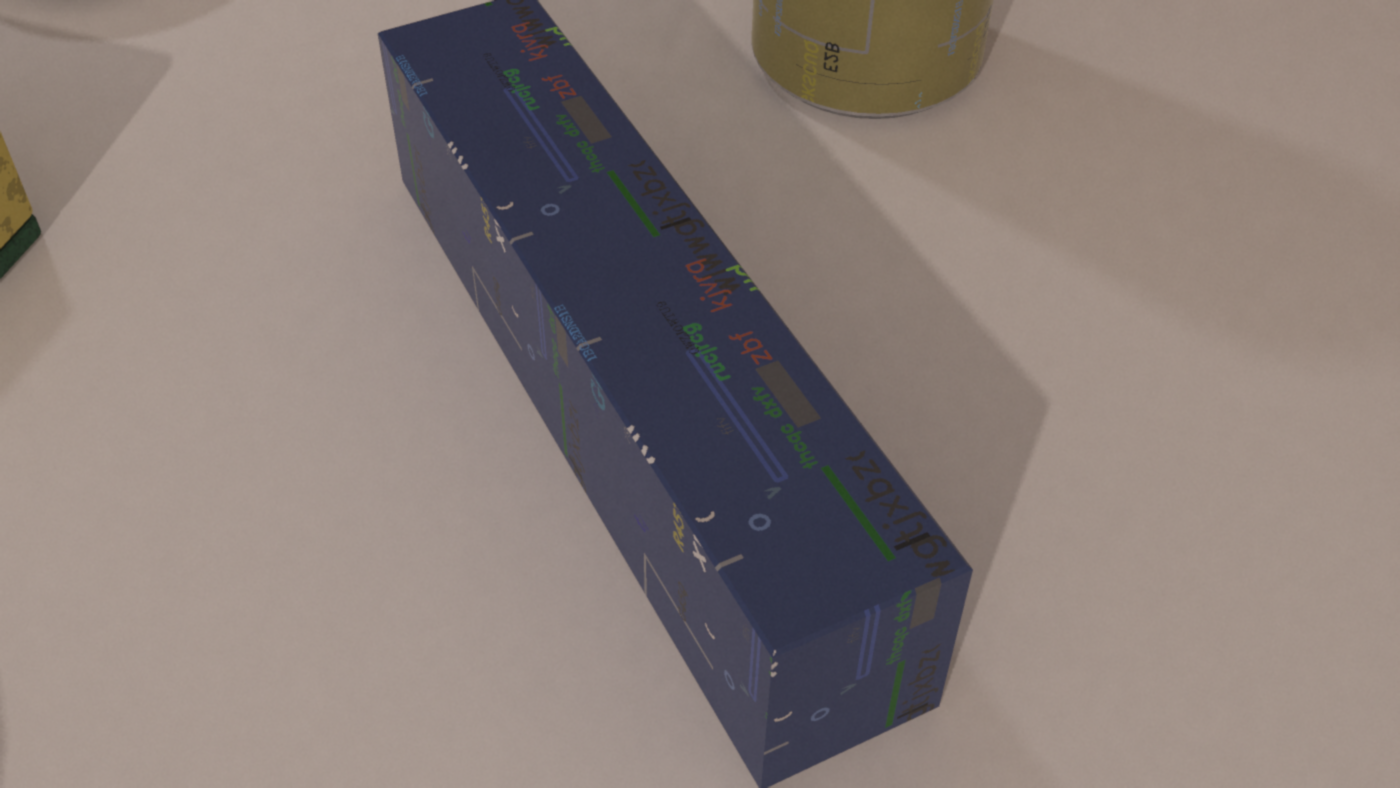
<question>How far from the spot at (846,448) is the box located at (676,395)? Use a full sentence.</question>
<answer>The distance separating the box located at (676,395) and the spot at (846,448) is roughly 3.4 centimetres.</answer>
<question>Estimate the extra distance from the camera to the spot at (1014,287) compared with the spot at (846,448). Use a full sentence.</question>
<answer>The range offset of the spot at (1014,287) beyond the spot at (846,448) is 9.7 centimetres.</answer>
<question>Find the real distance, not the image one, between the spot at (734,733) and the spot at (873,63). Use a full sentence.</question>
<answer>The vector from the spot at (734,733) to the spot at (873,63) has a length of 19.3 centimetres.</answer>
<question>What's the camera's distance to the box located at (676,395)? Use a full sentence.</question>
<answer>The image puts the box located at (676,395) at a depth of 29.4 centimetres.</answer>
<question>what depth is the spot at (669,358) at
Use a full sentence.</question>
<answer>The spot at (669,358) lies at roughly 30.0 centimetres from the camera.</answer>
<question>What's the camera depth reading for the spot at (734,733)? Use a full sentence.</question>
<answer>Measured from the camera, the spot at (734,733) is 29.4 centimetres away.</answer>
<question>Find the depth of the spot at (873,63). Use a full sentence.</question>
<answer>The spot at (873,63) appears at a camera distance of 40.8 centimetres.</answer>
